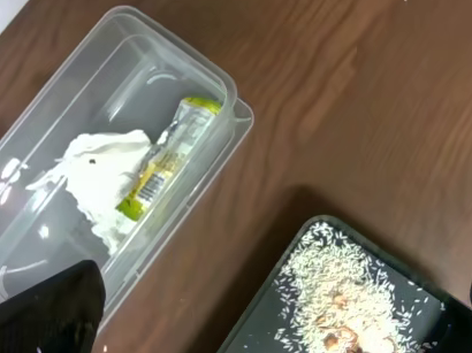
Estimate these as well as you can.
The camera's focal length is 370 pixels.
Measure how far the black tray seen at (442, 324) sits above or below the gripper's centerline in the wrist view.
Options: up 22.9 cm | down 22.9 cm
down 22.9 cm
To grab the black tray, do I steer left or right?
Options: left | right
right
